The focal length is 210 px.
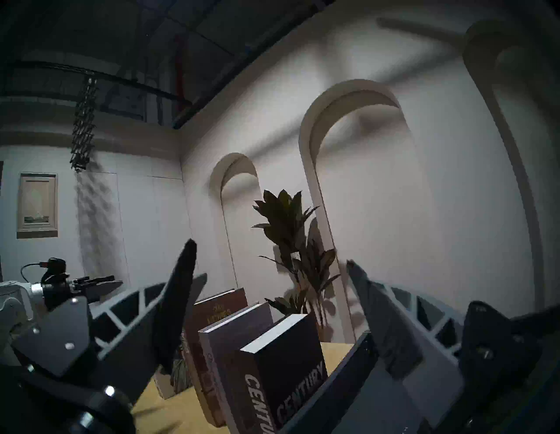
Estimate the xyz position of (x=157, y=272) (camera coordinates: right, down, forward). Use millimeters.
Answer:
(-1284, 585, 2183)

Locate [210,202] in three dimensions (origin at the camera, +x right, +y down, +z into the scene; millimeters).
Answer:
(-775, -176, 2453)

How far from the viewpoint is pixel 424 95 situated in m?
1.166

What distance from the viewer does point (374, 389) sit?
0.318m

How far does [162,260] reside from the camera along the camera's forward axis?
2268mm

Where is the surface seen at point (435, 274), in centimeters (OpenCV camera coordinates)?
(106.9, 38.4, 131.2)

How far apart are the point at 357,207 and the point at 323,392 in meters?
1.521

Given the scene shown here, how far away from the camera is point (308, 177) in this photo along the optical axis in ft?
5.634

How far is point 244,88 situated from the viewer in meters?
2.111

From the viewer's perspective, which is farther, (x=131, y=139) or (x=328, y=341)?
(x=131, y=139)

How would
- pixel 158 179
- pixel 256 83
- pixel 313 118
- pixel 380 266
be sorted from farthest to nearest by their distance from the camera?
pixel 158 179
pixel 256 83
pixel 313 118
pixel 380 266

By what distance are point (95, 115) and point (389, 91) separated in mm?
2854

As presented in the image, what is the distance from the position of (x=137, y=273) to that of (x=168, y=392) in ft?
6.199

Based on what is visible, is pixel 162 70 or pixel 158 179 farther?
pixel 162 70

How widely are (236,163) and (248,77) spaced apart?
92.4cm

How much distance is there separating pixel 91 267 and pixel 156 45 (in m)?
3.759

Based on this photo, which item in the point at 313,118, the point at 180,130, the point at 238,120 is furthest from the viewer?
the point at 180,130

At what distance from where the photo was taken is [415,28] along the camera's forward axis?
113.4 centimetres

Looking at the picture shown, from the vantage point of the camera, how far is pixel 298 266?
156.3 centimetres

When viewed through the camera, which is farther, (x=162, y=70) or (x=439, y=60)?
(x=162, y=70)

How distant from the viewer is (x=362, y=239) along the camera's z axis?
1628 mm

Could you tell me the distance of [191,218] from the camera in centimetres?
263.9

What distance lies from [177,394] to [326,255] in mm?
1216
